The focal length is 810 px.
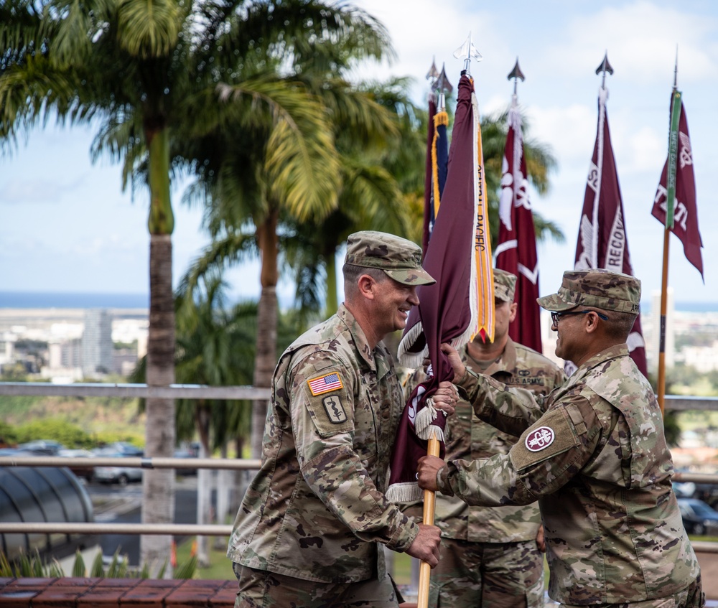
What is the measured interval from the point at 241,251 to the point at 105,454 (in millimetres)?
40398

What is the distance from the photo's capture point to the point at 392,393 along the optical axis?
312 centimetres

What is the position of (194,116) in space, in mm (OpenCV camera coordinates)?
(-2284, -2608, 11266)

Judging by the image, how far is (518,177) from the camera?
5.53 m

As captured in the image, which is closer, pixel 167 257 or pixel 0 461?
pixel 0 461

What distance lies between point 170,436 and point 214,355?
41.8ft

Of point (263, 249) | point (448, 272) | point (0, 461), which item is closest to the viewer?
point (448, 272)

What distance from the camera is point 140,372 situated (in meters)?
20.9

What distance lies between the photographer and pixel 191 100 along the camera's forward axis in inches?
436

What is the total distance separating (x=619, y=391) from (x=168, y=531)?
284 centimetres

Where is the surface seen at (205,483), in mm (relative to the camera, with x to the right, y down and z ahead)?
(-6114, 7159, 32281)

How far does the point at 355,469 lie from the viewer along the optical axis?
2.65 m

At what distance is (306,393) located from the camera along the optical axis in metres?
2.70

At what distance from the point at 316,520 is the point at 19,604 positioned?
2459 mm

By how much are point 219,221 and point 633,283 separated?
11.0 m

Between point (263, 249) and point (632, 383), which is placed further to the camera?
point (263, 249)

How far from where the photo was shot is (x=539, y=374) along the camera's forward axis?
397 cm

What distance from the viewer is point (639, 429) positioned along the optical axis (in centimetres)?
271

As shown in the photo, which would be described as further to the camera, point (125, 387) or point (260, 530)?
point (125, 387)

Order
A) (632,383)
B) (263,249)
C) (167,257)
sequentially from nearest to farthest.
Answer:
1. (632,383)
2. (167,257)
3. (263,249)

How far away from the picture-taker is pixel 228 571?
27.7m

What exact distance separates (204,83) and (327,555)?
961cm

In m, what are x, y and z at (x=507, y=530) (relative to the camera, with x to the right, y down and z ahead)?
(0.69, 1.05, 3.75)
